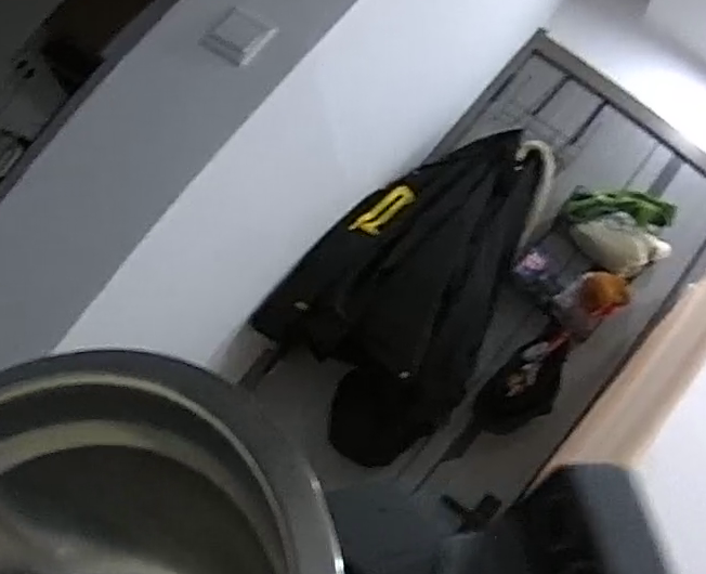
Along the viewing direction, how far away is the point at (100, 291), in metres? 1.01 m
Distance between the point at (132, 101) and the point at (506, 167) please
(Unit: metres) 0.85 m
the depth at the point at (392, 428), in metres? 1.58 m
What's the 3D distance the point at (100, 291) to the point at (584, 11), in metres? 1.39 m
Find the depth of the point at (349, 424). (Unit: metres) 1.61 m
